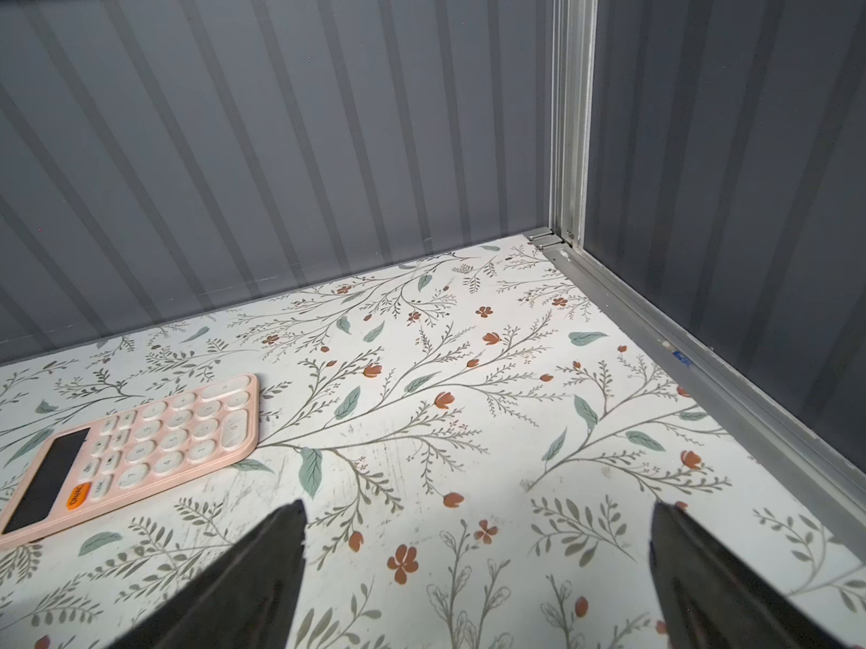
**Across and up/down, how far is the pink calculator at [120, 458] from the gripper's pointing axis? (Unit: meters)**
0.25 m left, then 0.10 m down

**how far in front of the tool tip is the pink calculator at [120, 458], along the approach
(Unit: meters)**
0.12 m

